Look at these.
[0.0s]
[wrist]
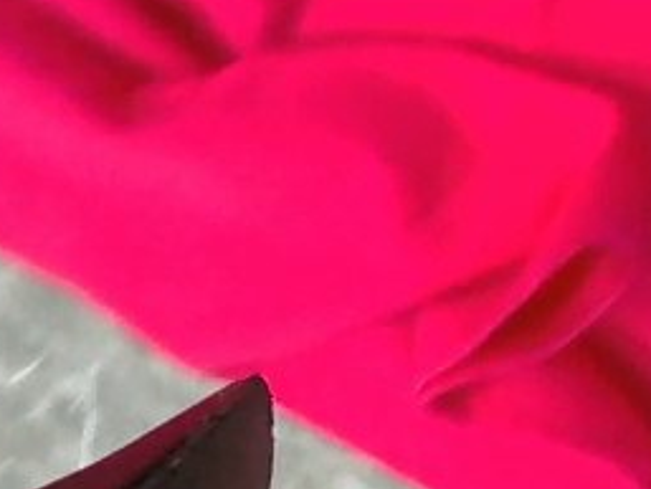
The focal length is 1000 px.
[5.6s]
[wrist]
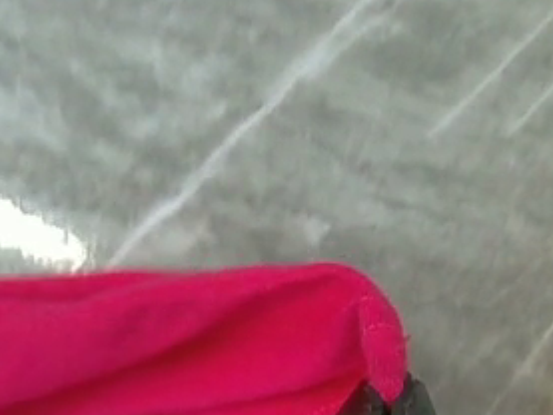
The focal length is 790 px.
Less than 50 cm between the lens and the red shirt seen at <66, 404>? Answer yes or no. yes
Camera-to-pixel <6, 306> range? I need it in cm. 22.5 cm
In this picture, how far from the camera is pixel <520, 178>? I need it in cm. 24.6 cm
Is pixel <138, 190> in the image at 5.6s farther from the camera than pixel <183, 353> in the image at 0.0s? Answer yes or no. no
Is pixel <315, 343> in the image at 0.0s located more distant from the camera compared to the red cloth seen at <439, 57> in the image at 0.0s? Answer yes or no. yes
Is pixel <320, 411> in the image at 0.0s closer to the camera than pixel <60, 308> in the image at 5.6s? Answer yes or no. no
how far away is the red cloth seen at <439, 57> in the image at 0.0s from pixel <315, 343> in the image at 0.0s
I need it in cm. 8.2 cm
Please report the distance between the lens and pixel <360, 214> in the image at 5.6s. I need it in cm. 24.2 cm
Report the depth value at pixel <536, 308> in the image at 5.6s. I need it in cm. 23.9 cm
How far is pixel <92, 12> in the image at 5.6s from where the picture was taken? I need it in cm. 24.8 cm
